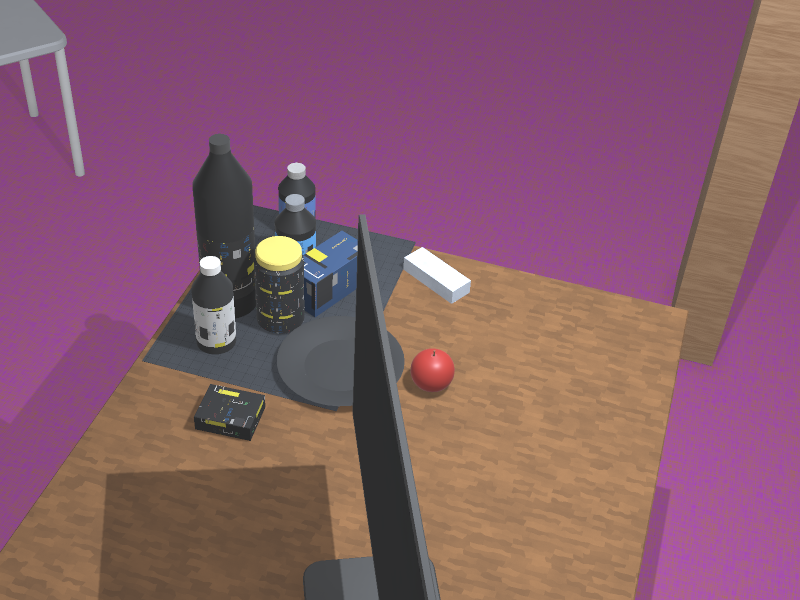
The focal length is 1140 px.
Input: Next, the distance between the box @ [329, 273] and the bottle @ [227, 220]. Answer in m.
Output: 0.20 m
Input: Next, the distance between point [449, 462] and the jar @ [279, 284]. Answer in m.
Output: 0.37 m
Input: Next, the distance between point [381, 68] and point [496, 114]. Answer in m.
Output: 0.48 m
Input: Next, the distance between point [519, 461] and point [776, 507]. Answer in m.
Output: 1.27 m
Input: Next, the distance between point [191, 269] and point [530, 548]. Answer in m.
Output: 1.87 m
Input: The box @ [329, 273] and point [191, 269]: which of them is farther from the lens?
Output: Point [191, 269]
